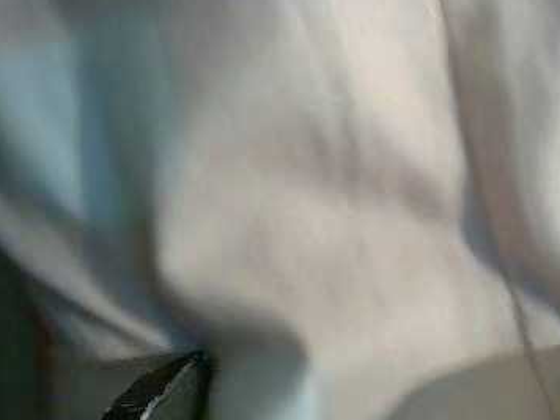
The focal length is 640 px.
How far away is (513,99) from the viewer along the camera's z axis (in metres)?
0.093

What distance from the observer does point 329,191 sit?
0.091 metres

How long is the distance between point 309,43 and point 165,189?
2.7 centimetres

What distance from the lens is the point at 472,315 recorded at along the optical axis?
0.101 m

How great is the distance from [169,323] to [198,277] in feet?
0.035

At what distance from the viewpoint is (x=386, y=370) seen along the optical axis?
0.097 meters

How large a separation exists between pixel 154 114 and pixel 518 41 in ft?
0.173

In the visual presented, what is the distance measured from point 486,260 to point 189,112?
0.170ft

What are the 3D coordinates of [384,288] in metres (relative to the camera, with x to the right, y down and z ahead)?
(0.016, 0.012, 0.096)

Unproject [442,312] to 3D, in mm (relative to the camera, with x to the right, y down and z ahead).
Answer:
(26, 16, 100)

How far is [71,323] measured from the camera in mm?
101

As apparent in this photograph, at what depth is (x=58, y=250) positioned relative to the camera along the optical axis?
0.096 m

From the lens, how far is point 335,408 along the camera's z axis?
0.095 metres

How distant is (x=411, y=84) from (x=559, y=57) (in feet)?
0.075

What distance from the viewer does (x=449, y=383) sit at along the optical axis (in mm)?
100

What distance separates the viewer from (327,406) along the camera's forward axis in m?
0.094

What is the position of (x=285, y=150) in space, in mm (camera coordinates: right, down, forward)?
(1, -8, 88)
